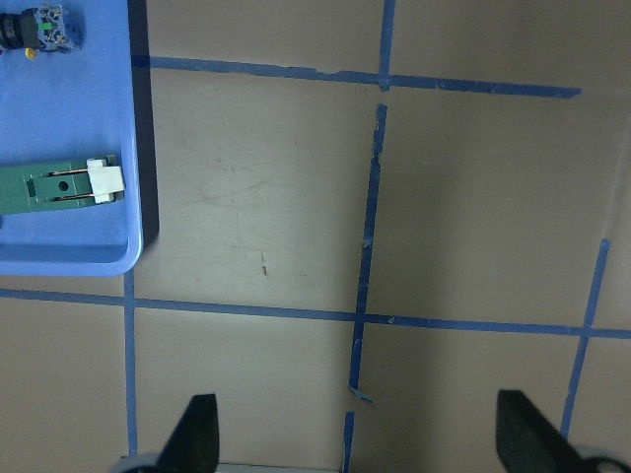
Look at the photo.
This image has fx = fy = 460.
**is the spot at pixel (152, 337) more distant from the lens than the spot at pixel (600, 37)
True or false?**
true

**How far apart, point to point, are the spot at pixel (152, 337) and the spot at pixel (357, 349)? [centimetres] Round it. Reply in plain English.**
It comes to 22 cm.

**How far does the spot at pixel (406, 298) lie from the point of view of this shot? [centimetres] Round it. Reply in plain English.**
Depth: 47 cm.

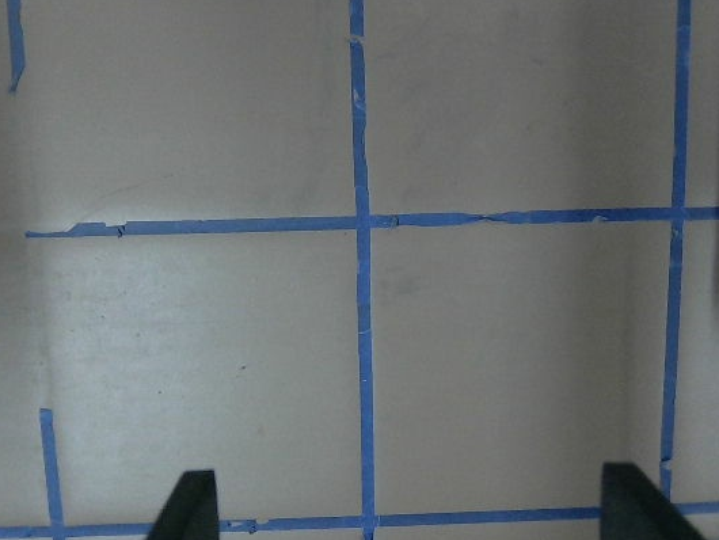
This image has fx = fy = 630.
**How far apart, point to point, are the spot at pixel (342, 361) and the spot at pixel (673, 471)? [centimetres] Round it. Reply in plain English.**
It comes to 28 cm.

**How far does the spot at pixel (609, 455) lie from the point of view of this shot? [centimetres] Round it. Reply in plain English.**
Depth: 50 cm.

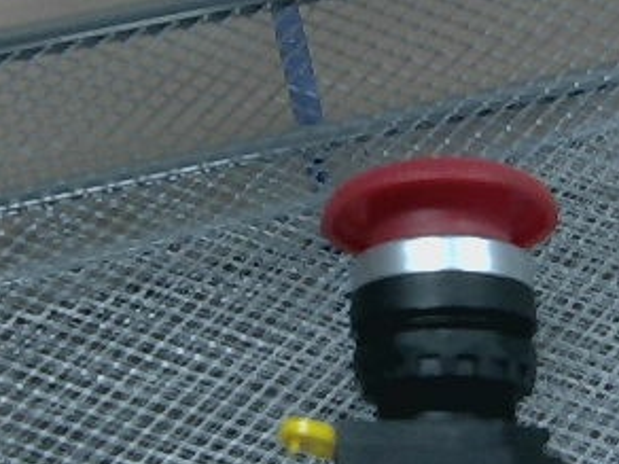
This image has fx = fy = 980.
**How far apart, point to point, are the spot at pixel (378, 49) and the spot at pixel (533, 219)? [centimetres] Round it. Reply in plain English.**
It comes to 19 cm.

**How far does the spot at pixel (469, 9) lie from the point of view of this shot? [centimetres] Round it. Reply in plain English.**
Depth: 34 cm.

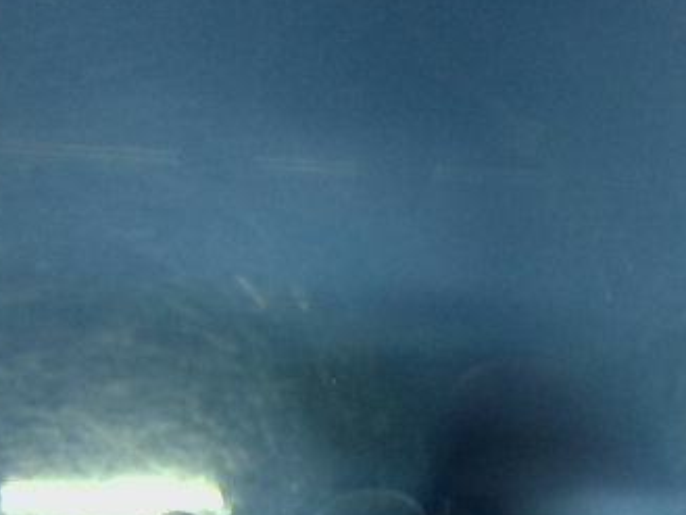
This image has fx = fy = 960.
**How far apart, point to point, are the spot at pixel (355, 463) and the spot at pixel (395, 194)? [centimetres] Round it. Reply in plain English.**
It comes to 5 cm.

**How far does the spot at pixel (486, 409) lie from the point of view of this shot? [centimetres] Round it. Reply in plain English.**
Depth: 13 cm.

